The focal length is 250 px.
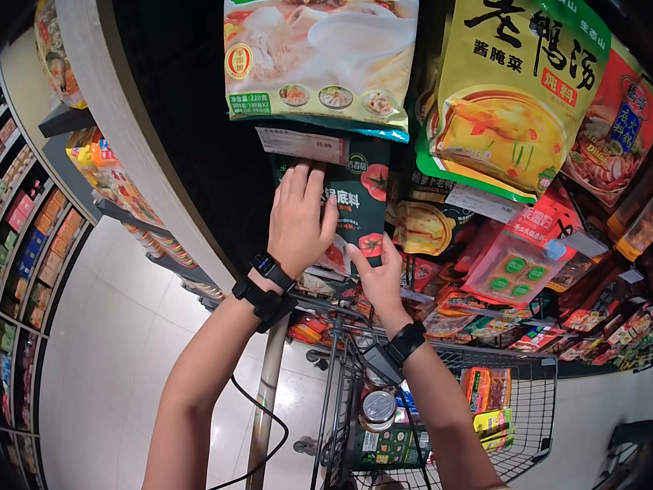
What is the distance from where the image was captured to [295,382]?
111.9 centimetres

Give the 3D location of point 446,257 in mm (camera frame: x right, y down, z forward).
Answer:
(297, 29, 569)

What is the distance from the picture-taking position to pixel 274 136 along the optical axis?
25.1cm

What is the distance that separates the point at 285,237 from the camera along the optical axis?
0.29m

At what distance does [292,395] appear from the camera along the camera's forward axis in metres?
1.07

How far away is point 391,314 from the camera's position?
34.0 cm

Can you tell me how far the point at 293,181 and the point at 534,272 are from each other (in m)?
0.46

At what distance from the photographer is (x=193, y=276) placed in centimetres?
72.6

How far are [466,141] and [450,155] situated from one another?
0.93 inches

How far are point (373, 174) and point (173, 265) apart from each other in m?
0.73

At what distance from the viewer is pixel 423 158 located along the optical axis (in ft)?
0.70

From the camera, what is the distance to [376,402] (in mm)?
525

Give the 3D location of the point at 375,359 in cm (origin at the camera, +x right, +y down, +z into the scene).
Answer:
(6.8, 15.8, 31.7)

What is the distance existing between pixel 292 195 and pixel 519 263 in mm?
407

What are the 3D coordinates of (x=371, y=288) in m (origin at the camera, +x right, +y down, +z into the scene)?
(0.063, 0.060, 0.346)

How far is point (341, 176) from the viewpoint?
0.974ft

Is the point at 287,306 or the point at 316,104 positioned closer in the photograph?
the point at 316,104

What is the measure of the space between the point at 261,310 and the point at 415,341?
0.21 meters

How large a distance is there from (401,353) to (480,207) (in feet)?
0.72
